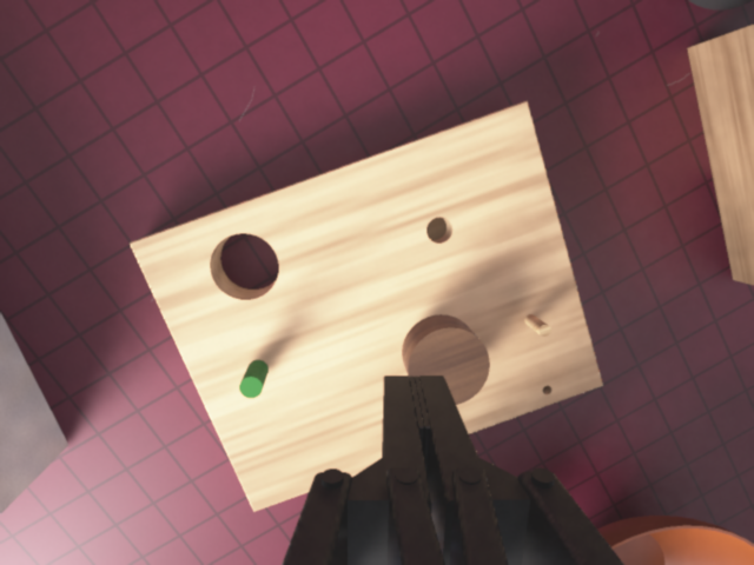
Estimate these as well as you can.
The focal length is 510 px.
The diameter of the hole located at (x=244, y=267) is 26 millimeters.
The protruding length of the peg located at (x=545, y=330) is 15 millimeters.
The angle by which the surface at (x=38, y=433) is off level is 90 degrees.
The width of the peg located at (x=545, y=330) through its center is 5 millimeters.
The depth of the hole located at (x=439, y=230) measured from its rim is 11 millimeters.
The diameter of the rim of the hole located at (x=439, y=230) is 11 millimeters.
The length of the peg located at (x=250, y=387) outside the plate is 18 millimeters.
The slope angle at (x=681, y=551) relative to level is 43 degrees.
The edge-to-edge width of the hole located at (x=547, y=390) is 4 millimeters.
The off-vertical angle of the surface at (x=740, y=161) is 0 degrees.
